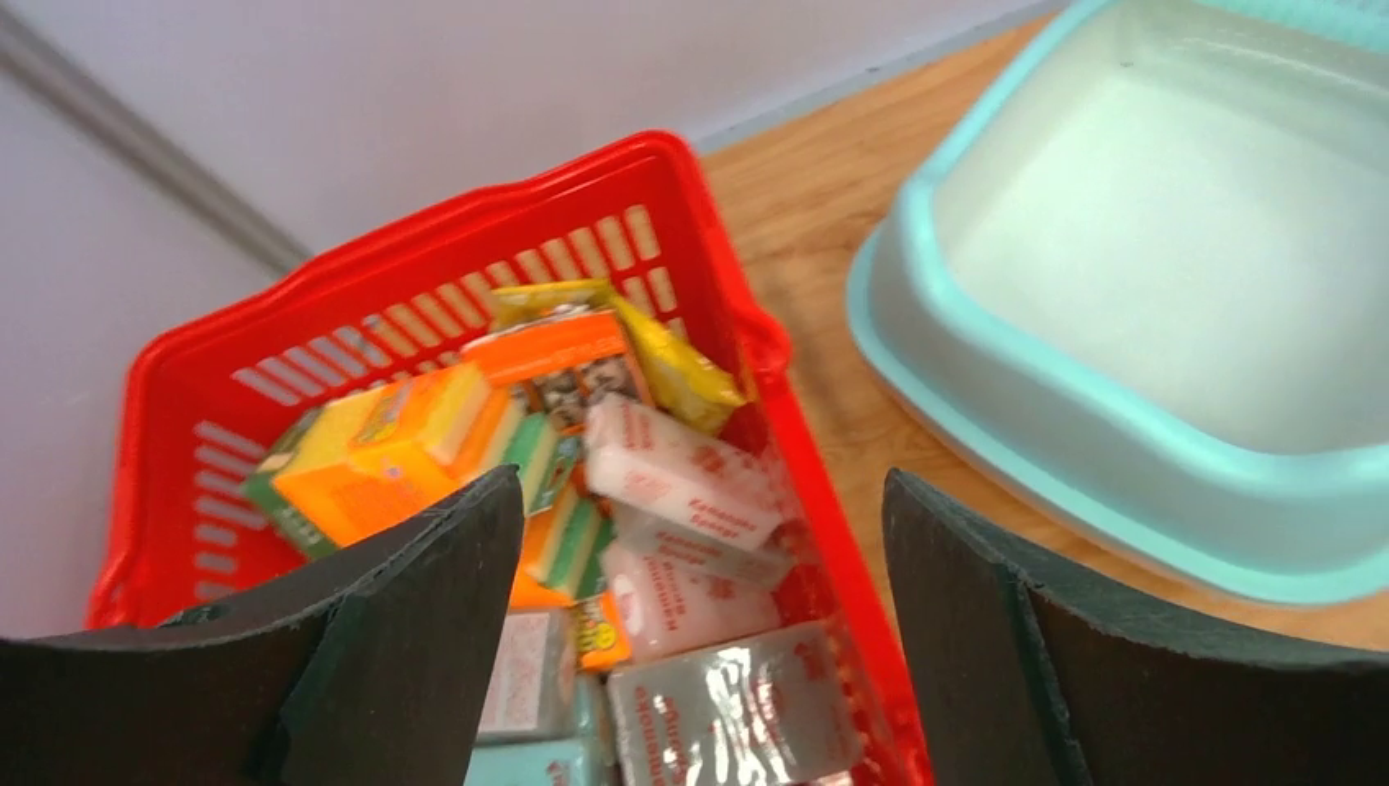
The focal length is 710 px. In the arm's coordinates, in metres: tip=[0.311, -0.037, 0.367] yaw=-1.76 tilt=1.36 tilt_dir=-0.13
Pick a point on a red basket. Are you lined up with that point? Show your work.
Red basket: at (369, 318)
Going straight down, the gripper lands at: (814, 636)
Offset right in the picture ≈ -0.229 m
Offset up in the picture ≈ 0.164 m
Picture right, in the arm's axes = (cos(yaw), sin(yaw)) = (cos(-1.76), sin(-1.76)) = (-0.188, -0.982)
Picture up, in the arm's axes = (-sin(yaw), cos(yaw)) = (0.982, -0.188)
Move = offset right × picture right + offset up × picture up = -0.229 × (-0.188, -0.982) + 0.164 × (0.982, -0.188) = (0.204, 0.194) m
Goal = tip + move = (0.311, -0.037) + (0.204, 0.194) = (0.515, 0.157) m
Length of the move = √(0.204² + 0.194²) = 0.282 m
Lined up (within 0.02 m)? 0.282 ≥ 0.02, so no
